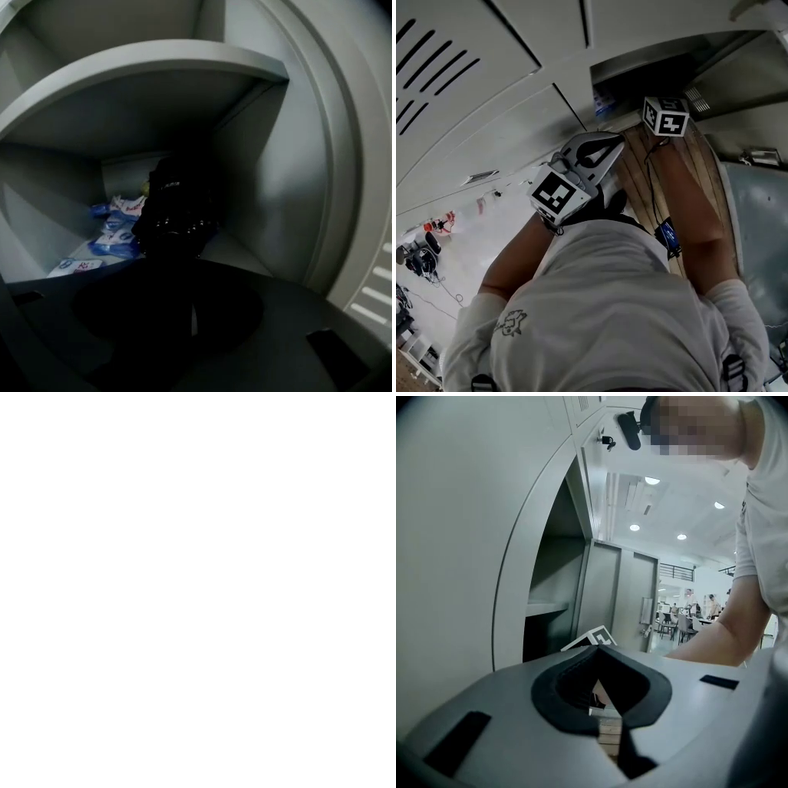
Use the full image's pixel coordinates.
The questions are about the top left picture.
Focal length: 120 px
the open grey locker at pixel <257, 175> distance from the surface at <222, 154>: 4.0 inches
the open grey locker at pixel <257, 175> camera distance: 5.9 inches
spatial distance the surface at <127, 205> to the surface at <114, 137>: 5.1 inches
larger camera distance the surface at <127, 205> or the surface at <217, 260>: the surface at <127, 205>
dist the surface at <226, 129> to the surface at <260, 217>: 5.7 inches
